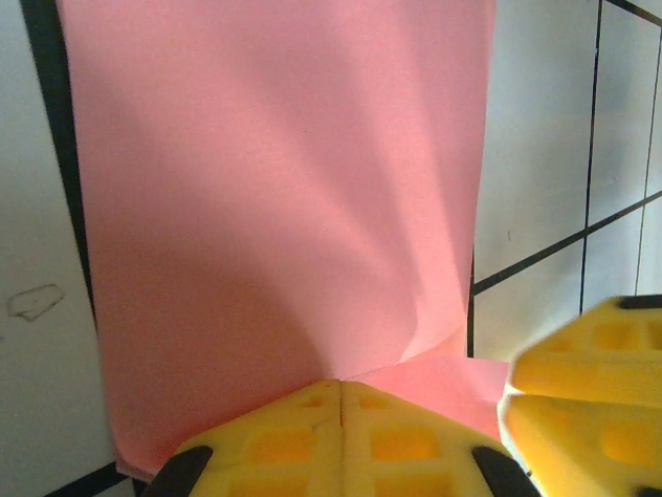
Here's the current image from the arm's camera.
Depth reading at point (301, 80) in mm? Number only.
78
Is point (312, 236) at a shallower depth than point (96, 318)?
No.
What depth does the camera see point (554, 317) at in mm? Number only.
180
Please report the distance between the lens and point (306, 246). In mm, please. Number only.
85
